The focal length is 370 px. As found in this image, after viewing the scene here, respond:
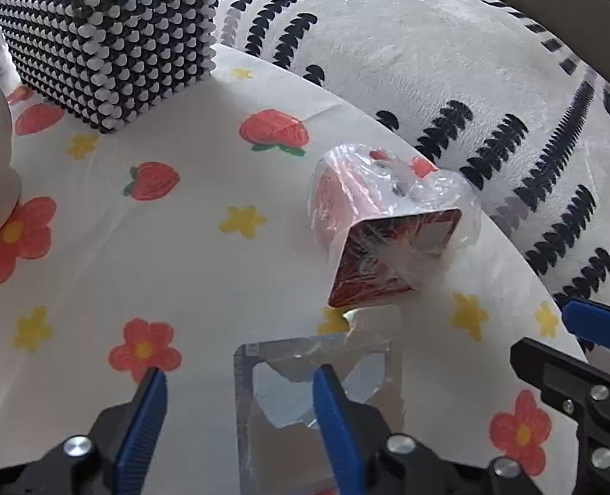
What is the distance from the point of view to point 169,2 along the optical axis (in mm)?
202

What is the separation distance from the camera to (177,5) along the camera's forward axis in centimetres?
21.0

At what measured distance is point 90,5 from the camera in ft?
0.502

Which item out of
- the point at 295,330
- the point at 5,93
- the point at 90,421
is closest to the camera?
the point at 90,421

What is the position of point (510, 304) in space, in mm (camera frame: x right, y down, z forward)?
(138, 34, 218)

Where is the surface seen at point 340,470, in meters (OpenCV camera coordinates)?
(0.011, 0.055, 0.081)

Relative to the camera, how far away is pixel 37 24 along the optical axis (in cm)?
18.2

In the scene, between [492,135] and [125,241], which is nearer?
[125,241]

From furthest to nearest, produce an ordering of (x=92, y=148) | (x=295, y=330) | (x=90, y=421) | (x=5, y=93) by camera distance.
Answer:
(x=5, y=93), (x=92, y=148), (x=295, y=330), (x=90, y=421)

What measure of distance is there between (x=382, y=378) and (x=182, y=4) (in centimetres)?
26.4

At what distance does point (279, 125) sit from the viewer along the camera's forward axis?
264 mm

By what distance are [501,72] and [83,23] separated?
15.74 inches

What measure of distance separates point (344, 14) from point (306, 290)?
0.337 metres

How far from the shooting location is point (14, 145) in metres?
0.217

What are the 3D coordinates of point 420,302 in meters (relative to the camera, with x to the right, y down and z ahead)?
(0.067, 0.030, 0.204)

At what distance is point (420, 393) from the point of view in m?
0.175

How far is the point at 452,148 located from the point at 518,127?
7.7 centimetres

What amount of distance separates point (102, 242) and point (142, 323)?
5.7cm

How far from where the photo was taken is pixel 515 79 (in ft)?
1.130

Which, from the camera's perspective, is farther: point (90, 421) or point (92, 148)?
point (92, 148)

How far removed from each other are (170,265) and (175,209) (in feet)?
0.124

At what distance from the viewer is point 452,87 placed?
31.5 cm

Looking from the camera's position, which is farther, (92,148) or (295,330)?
(92,148)
